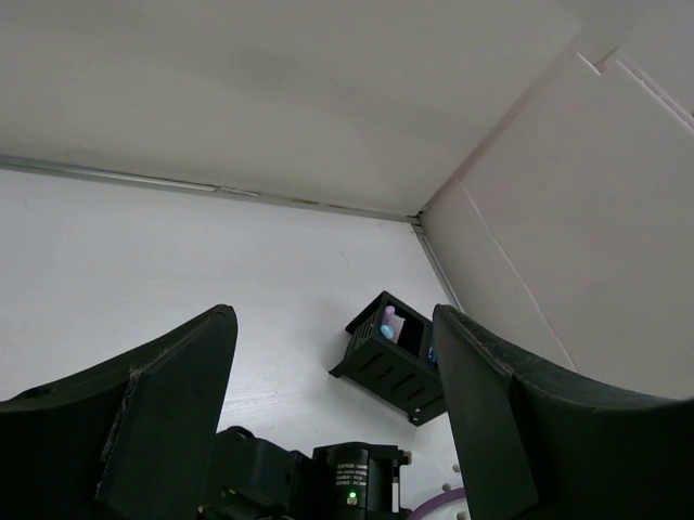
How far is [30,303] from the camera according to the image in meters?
0.528

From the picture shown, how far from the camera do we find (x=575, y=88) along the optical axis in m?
0.841

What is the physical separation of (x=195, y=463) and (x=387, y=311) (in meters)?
0.575

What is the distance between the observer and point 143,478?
8.3cm

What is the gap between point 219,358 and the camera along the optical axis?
129 millimetres

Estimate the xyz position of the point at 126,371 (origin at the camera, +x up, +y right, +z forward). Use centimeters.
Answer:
(-2.2, -4.6, 8.6)

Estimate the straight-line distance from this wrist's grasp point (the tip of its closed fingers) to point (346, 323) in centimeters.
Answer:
64.3

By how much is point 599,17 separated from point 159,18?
0.777 meters

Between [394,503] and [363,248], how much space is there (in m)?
0.653

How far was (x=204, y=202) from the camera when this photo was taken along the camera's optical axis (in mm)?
780

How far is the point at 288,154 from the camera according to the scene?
821 mm

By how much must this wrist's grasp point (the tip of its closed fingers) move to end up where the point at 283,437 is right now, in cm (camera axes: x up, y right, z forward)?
(-22.5, -8.8, 44.8)

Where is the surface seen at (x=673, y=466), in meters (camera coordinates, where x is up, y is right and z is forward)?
(-0.021, 0.033, 0.043)

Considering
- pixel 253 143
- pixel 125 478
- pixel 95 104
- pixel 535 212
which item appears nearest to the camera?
pixel 125 478

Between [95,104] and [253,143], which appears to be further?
[253,143]

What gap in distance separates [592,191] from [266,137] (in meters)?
0.629

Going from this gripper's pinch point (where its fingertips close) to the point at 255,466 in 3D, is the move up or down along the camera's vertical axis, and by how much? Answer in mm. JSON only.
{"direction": "down", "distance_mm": 131}

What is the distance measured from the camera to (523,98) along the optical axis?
0.915 m

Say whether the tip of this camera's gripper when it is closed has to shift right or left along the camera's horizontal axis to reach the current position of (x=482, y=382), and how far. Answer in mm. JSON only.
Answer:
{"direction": "right", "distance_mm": 35}

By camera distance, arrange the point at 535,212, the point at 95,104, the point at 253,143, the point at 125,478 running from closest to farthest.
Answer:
the point at 125,478, the point at 95,104, the point at 253,143, the point at 535,212

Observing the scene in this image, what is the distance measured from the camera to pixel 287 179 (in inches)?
34.55

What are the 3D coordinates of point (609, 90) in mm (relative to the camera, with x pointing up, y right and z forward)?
(331, 489, 790)

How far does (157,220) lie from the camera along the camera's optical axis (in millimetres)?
701

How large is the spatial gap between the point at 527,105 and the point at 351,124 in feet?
1.340

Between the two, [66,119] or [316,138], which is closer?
[66,119]

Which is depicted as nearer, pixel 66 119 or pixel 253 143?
pixel 66 119

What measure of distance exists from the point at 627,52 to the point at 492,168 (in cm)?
32.5
